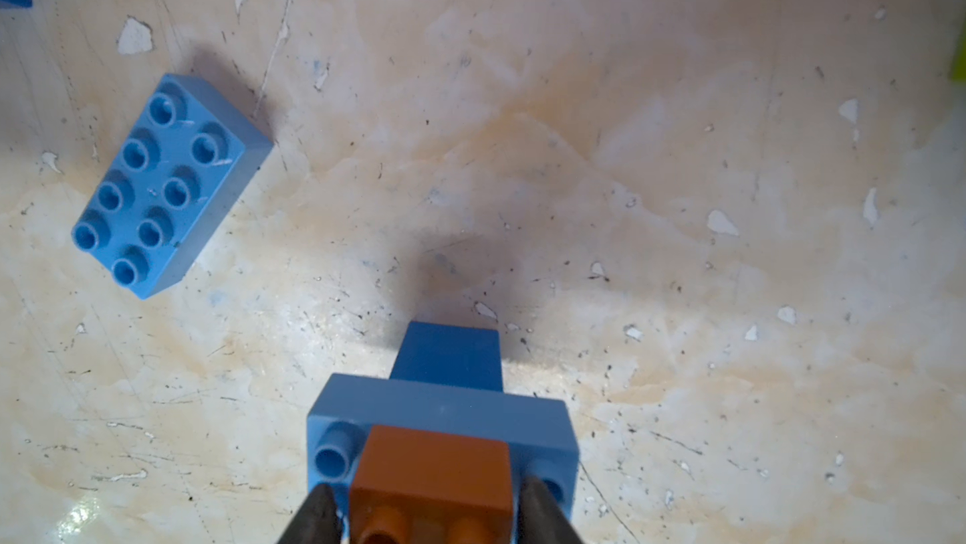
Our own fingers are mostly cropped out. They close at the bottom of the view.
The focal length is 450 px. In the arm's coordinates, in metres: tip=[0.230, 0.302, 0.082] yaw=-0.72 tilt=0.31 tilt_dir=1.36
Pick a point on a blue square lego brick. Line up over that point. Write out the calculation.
Blue square lego brick: at (192, 154)
Where the gripper would land: (427, 506)
Offset right in the image ≈ -0.076 m
Offset up in the image ≈ 0.067 m
Image right, in the arm's axes = (cos(yaw), sin(yaw)) = (cos(-0.72), sin(-0.72)) = (0.752, -0.659)
Image up, in the arm's axes = (-sin(yaw), cos(yaw)) = (0.659, 0.752)
Move = offset right × image right + offset up × image up = -0.076 × (0.752, -0.659) + 0.067 × (0.659, 0.752) = (-0.013, 0.100) m
Goal = tip + move = (0.230, 0.302) + (-0.013, 0.100) = (0.217, 0.402) m
Length of the move = √((-0.013)² + 0.100²) = 0.101 m
Lined up before the move (within 0.02 m)? 0.101 ≥ 0.02, so no
